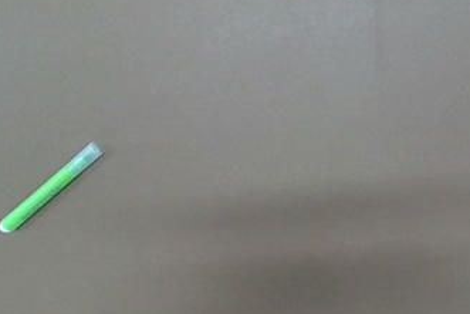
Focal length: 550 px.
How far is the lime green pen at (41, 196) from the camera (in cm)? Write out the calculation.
Actual span ~ 13.3 cm
Endpoints: (1, 231), (98, 148)
Span in the image = sqrt((98 - 1)**2 + (231 - 148)**2) = 128 px
Depth = focal length * actual span / span in the image = 550 * 13.3 / 128 = 57.1 cm
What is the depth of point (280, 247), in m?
0.562
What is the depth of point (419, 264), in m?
0.559
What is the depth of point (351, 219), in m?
0.556
